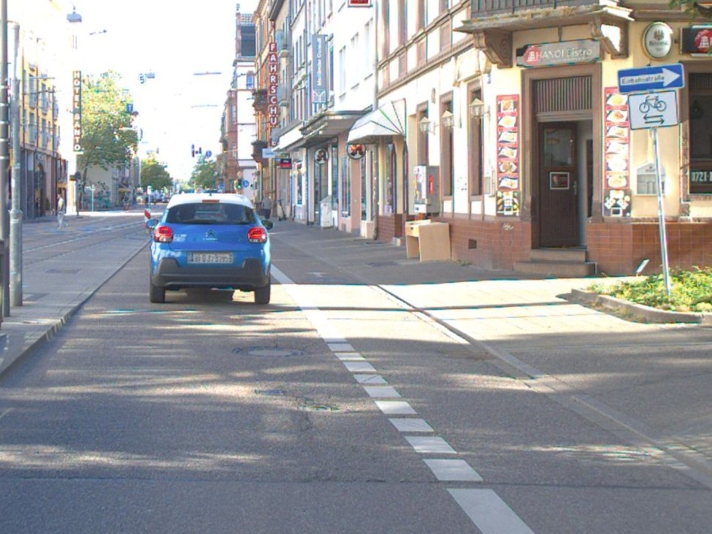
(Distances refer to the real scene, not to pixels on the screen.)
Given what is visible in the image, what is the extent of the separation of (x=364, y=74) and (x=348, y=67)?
399 centimetres

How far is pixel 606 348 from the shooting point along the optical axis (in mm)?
12458

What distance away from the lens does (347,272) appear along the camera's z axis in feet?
77.5

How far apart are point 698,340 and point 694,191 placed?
27.3 ft

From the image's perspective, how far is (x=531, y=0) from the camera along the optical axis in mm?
20148

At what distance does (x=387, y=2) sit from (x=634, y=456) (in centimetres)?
2831

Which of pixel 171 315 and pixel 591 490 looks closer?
pixel 591 490

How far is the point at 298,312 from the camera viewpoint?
1572 centimetres

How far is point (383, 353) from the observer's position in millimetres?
12048

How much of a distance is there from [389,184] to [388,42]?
4.04 meters

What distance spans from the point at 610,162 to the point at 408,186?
1060cm

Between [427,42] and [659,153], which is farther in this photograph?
[427,42]

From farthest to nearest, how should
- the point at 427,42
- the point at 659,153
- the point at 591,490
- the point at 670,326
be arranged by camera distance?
the point at 427,42, the point at 659,153, the point at 670,326, the point at 591,490

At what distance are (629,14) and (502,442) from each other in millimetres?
13690

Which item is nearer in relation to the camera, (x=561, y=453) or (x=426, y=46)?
(x=561, y=453)

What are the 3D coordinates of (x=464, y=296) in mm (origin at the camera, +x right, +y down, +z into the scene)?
(1593, 408, 17919)

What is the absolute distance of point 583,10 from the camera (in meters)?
19.5

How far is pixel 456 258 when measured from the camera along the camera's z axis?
2515 centimetres

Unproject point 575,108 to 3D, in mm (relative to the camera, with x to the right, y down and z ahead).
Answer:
(3820, -2658, 21030)

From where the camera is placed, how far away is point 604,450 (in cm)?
762

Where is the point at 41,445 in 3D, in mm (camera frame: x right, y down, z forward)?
(-1929, 1049, 7151)

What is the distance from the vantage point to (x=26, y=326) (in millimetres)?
12909

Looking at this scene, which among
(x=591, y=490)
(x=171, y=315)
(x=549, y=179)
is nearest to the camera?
(x=591, y=490)
